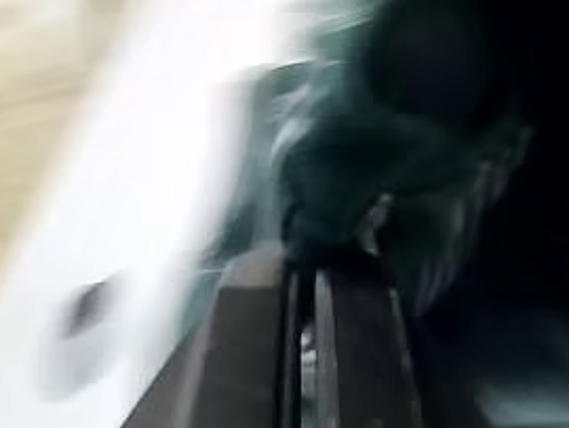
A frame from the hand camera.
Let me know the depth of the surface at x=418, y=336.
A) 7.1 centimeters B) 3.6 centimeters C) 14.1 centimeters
A
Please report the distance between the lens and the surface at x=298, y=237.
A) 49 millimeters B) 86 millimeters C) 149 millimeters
B
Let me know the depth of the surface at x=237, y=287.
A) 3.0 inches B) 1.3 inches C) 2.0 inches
A
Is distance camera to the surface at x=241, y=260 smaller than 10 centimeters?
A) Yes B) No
A
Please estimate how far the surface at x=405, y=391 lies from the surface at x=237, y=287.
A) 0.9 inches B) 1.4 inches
A
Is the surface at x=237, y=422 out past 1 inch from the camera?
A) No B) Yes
B
